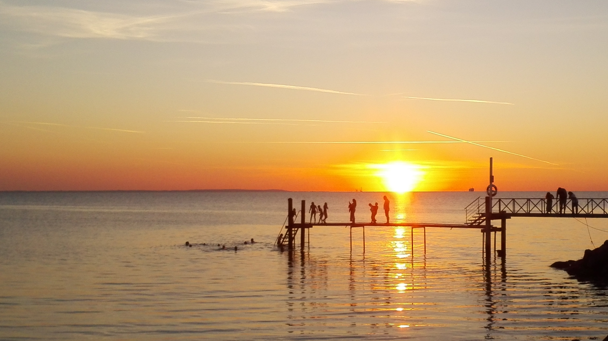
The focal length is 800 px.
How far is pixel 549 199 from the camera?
39923 mm

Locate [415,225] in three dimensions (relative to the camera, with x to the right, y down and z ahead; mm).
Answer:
(5538, 2754, 39195)

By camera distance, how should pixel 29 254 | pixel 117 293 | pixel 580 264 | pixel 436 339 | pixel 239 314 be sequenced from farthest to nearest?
1. pixel 29 254
2. pixel 580 264
3. pixel 117 293
4. pixel 239 314
5. pixel 436 339

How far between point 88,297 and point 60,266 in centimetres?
1277

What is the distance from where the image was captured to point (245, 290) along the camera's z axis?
29324 mm

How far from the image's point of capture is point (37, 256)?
149ft

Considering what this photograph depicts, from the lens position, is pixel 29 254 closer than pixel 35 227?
Yes

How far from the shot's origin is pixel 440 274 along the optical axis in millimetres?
36151

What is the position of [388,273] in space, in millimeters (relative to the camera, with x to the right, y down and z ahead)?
(3920, 4794, 36754)

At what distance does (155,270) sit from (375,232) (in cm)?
4259

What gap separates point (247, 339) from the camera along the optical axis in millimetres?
18907

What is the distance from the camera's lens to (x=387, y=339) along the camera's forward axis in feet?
60.9

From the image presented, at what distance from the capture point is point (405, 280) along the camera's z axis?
33.6 metres

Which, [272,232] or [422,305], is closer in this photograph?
[422,305]

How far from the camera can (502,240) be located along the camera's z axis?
129 ft

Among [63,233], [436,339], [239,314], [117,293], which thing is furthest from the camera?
[63,233]

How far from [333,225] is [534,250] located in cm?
1524

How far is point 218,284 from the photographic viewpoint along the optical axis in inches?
1242

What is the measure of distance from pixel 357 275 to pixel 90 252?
771 inches

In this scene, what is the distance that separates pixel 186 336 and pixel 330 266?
21.9 metres

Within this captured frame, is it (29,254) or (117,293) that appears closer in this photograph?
(117,293)

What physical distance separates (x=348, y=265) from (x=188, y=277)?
411 inches

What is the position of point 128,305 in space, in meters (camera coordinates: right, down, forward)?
(-5.36, 4.17, 25.41)
